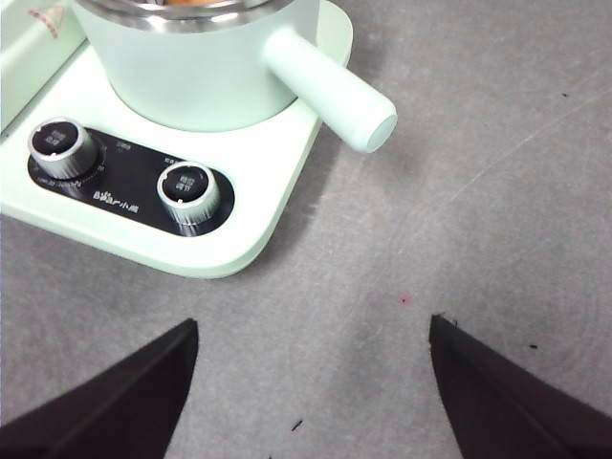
1. Is the small mint-green steamer on the gripper's right or left side?
left
2. What's the approach distance from the fingertips to the lid, in inches?
5.4 inches
3. Camera view: the lid left or right of the gripper?
left
4. how far in front of the tool tip is the small mint-green steamer, along the approach
Use inches.
6.2 inches
